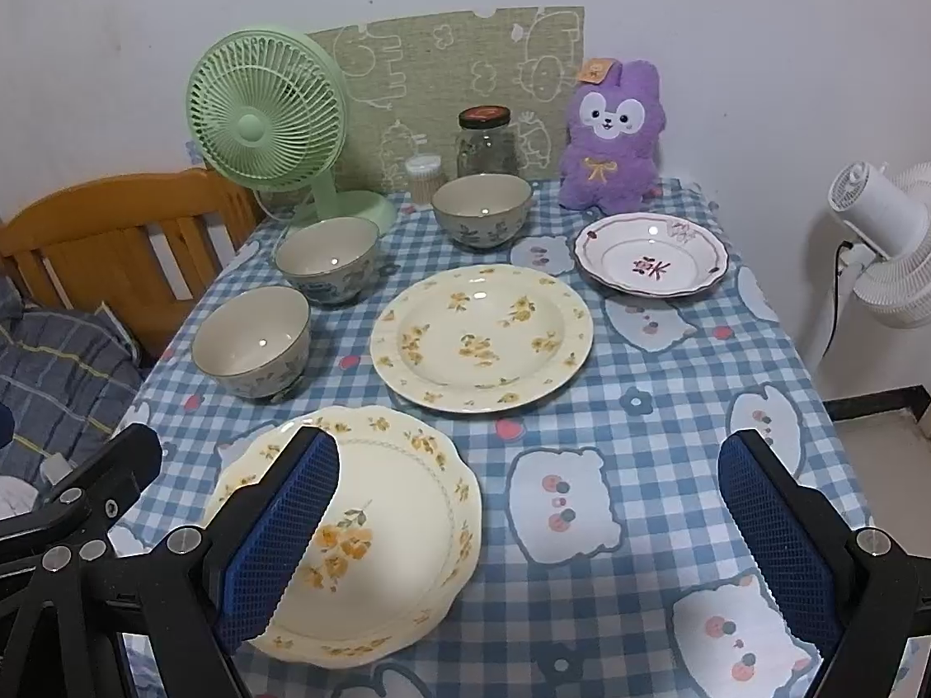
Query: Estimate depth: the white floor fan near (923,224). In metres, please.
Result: 0.604 m
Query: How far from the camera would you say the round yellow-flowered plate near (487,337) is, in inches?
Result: 19.7 in
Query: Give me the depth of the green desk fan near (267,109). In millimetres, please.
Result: 488 mm
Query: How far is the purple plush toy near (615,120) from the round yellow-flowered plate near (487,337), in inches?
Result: 13.7 in
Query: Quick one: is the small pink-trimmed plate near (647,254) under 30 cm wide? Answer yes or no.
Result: yes
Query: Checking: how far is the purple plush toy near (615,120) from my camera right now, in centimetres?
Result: 64.5 cm
